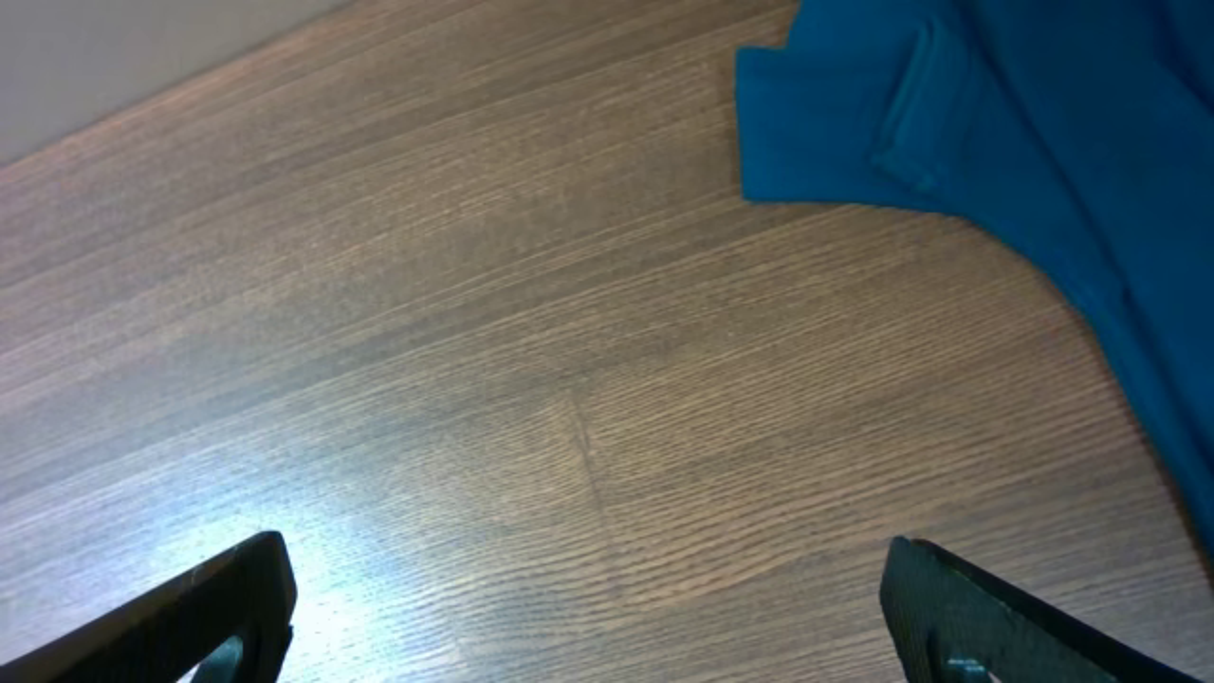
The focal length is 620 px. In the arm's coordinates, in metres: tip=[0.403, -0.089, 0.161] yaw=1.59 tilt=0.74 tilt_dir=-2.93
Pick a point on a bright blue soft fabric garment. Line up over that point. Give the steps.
Bright blue soft fabric garment: at (1006, 112)
Spot straight below the gripper: (671, 544)
Offset right in the picture ≈ 0.154 m
Offset up in the picture ≈ 0.182 m
Picture right, in the arm's axes = (cos(yaw), sin(yaw)) = (cos(1.59), sin(1.59)) = (-0.019, 1.000)
Picture up, in the arm's axes = (-sin(yaw), cos(yaw)) = (-1.000, -0.019)
Move = offset right × picture right + offset up × picture up = 0.154 × (-0.019, 1.000) + 0.182 × (-1.000, -0.019) = (-0.185, 0.151) m
Target = tip + move = (0.403, -0.089) + (-0.185, 0.151) = (0.218, 0.062) m
Length of the move = √((-0.185)² + 0.151²) = 0.239 m
Already lined up (within 0.02 m)? 0.239 ≥ 0.02, so no
